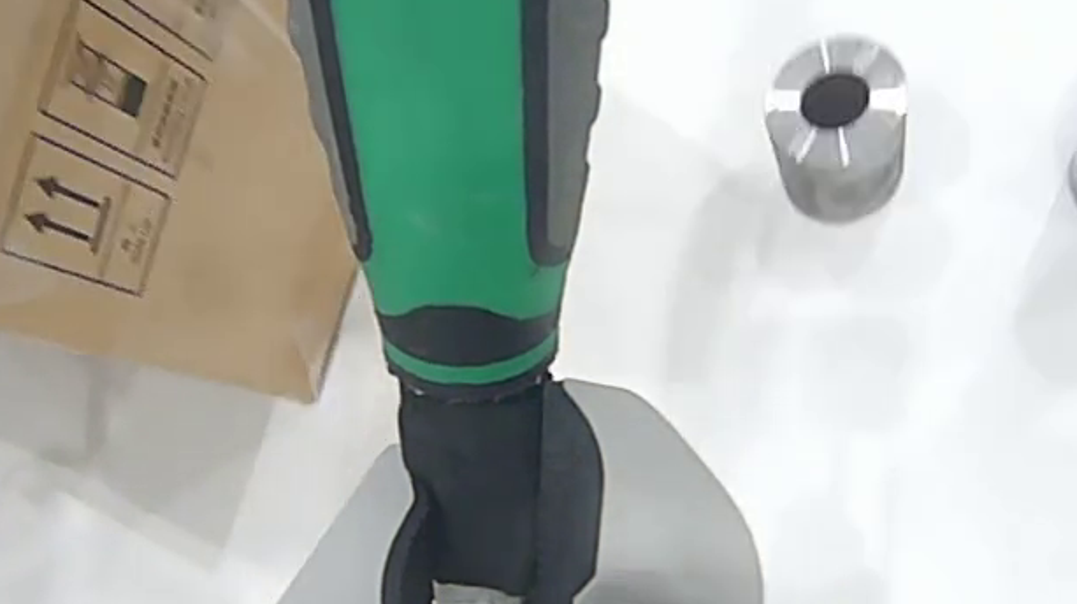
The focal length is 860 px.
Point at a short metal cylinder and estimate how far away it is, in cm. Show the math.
Pixel: (835, 111)
Opposite edges: (766, 129), (905, 129)
Apparent size = 905 − 766 = 139 px
Actual size ≈ 3.8 cm
Depth = focal length × actual size ÷ apparent size = 860 × 3.8 ÷ 139 = 23.5 cm
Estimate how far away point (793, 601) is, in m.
0.28
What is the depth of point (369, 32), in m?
0.07
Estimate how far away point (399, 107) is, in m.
0.07
